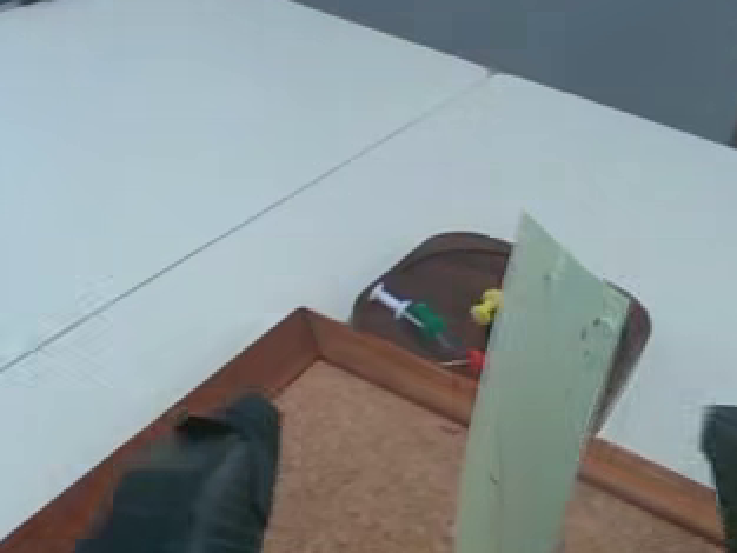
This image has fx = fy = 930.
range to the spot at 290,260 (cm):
35.4
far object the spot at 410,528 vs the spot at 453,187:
spot at 453,187
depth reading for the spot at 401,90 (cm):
52.3
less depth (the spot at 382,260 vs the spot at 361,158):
spot at 382,260
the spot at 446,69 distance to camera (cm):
56.2
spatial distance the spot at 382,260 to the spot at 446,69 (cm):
23.5
